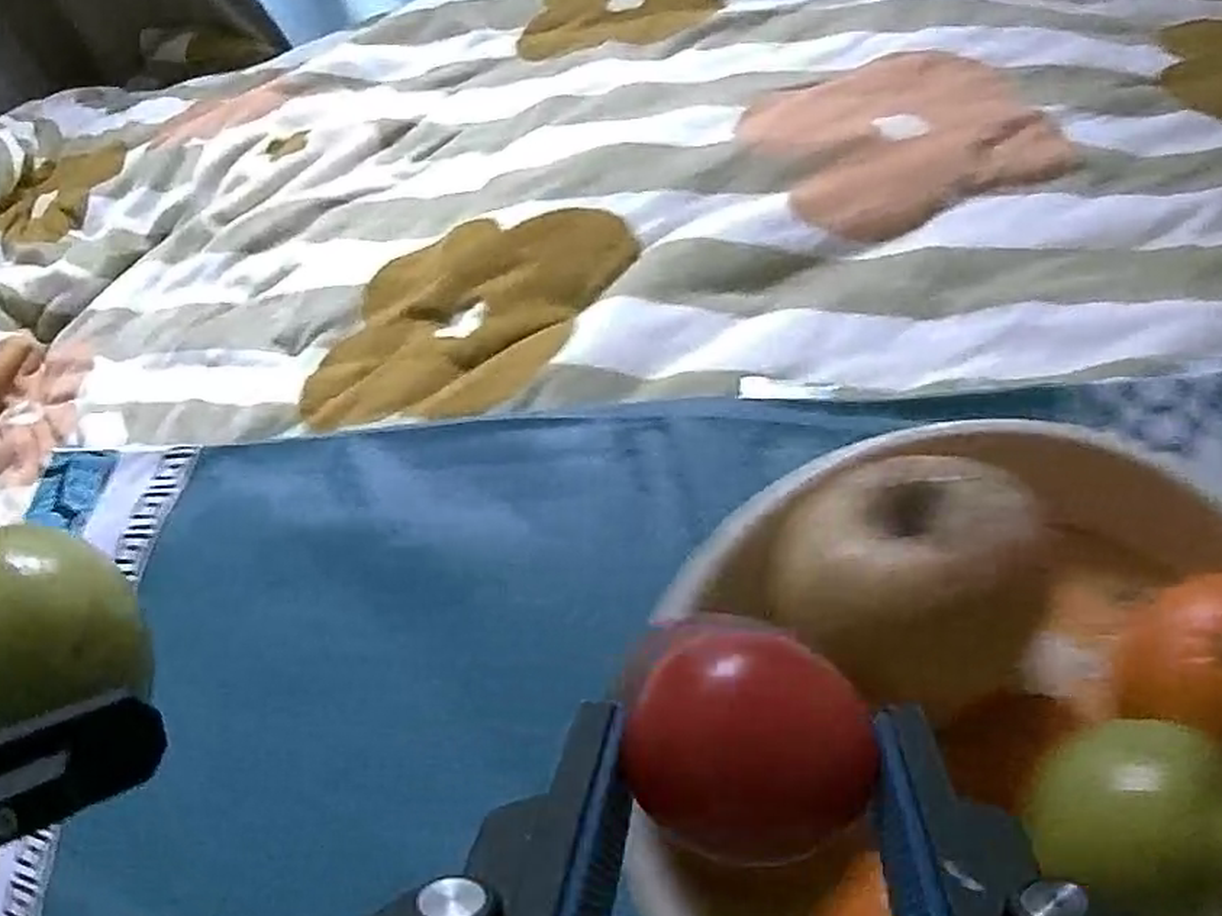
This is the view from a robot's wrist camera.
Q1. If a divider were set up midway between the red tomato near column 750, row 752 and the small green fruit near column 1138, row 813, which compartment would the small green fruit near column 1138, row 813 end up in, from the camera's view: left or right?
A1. right

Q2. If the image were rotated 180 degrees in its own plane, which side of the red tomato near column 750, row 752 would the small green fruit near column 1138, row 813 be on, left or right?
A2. left

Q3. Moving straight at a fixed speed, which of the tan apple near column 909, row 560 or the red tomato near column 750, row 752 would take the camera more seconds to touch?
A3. the tan apple

